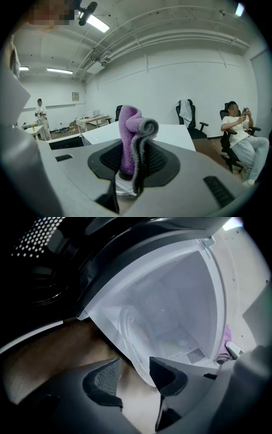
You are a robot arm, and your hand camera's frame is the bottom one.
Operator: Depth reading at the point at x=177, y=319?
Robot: Depth: 324 mm.
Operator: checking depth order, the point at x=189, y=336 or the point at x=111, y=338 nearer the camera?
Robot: The point at x=111, y=338 is the nearer one.
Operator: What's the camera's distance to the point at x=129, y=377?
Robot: 134 mm, roughly.
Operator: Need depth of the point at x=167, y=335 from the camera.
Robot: Looks like 346 mm.
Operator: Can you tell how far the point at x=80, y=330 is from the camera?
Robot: Depth: 92 mm.
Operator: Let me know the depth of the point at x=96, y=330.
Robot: It's roughly 123 mm from the lens.
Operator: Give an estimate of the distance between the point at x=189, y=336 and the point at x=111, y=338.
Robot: Around 321 mm, point to point.
